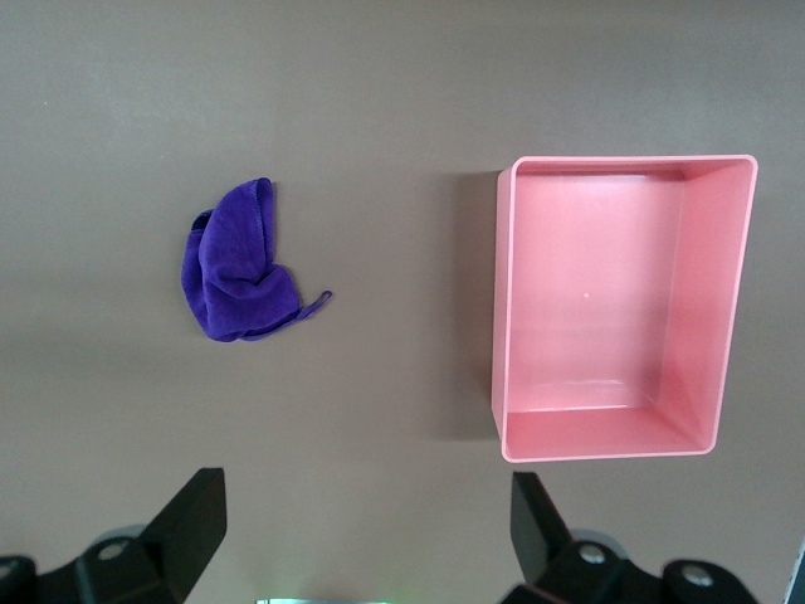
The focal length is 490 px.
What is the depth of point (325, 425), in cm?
61.5
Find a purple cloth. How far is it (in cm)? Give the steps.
Pixel: (240, 276)
Edges: (211, 210), (277, 330)
Size in pixels = sqrt((277 - 211)^2 + (330 - 210)^2) = 137 px
Real size ≈ 15.3 cm
Depth = focal length * real size / size in pixels = 490 * 15.3 / 137 = 54.7 cm
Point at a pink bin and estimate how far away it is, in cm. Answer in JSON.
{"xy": [502, 302], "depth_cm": 51.9}
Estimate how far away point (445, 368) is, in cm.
60.3
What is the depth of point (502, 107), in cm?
53.4
